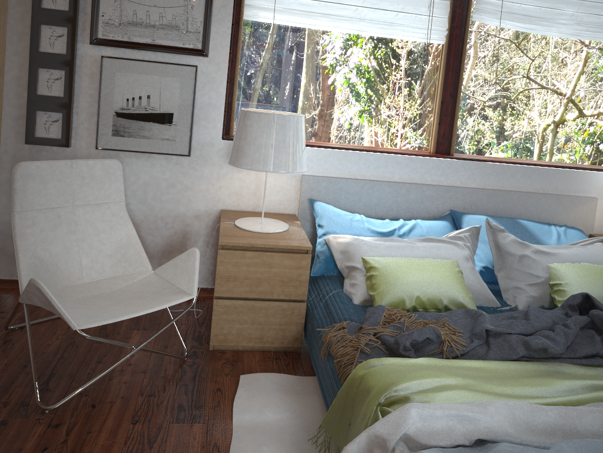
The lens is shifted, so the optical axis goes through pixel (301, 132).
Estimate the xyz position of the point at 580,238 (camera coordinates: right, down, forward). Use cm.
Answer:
(163, 61, 300)

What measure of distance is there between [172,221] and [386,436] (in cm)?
187

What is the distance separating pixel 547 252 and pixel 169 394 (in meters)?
1.88

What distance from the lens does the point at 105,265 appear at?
2364 mm

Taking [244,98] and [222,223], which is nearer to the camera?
[222,223]

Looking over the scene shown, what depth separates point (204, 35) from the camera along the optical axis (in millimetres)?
2789

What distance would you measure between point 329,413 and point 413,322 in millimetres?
503

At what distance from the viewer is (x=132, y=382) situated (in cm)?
205

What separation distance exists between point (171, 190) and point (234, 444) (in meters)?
1.45

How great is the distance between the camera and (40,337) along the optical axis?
2.33 m

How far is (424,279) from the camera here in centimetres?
225

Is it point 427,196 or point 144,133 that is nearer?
point 144,133

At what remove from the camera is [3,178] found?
275cm

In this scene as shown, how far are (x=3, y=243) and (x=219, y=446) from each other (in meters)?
1.76

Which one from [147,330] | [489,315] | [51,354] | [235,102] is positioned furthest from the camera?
[235,102]

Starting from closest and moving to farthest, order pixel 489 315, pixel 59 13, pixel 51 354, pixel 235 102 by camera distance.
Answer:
pixel 489 315 → pixel 51 354 → pixel 59 13 → pixel 235 102

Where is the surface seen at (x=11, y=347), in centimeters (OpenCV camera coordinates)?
(-125, 92, 221)

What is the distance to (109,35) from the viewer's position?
274 cm

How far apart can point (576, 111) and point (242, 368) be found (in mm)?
2589

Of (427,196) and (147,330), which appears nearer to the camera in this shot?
(147,330)

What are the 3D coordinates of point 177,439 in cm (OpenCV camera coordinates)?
(-42, 104, 175)

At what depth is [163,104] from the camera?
2.79 meters

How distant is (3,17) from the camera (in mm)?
1346
